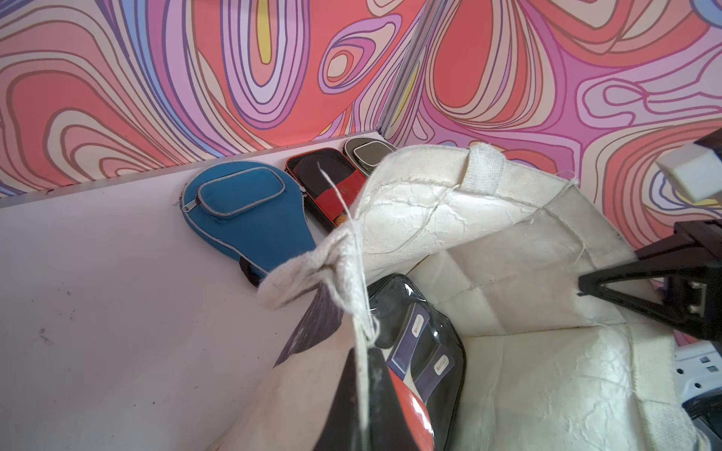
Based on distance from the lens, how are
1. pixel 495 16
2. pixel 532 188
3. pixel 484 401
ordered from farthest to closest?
pixel 495 16
pixel 484 401
pixel 532 188

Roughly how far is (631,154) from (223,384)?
826 mm

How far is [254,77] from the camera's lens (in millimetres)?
511

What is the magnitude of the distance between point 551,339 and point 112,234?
59.9 centimetres

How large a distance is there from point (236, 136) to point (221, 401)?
1.562 feet

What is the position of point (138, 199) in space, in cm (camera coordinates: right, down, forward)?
(-37.5, -3.6, 42.2)

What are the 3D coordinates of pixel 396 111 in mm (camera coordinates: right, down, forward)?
(122, -365, 890)

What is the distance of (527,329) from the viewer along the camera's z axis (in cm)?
30.9

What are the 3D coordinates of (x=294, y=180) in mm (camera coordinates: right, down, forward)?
(-141, -80, 528)

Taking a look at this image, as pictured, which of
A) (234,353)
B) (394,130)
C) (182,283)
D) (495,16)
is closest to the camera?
(234,353)

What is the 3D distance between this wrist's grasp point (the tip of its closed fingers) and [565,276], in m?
0.266

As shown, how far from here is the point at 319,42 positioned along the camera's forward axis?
555mm

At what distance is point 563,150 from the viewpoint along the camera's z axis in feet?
1.973

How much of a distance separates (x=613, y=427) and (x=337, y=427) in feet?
0.970

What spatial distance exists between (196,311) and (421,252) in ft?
1.052

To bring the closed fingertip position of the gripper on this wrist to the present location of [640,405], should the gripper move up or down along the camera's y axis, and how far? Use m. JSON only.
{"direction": "down", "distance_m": 0.096}

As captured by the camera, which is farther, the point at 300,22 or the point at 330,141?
the point at 330,141

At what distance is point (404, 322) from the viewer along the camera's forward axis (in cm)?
33.4

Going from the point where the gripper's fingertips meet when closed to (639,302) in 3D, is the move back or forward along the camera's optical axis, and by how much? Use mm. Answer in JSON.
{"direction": "forward", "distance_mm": 123}

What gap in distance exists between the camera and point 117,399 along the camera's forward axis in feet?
0.899

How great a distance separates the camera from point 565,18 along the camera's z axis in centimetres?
52.8

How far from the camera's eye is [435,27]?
0.714m

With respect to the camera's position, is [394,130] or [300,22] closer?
[300,22]

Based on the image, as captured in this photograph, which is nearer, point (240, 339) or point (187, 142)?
point (240, 339)

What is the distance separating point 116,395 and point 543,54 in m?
0.915

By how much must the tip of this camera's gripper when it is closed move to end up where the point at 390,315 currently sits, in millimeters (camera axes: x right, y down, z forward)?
(37, 65, 237)

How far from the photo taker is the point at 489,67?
2.161ft
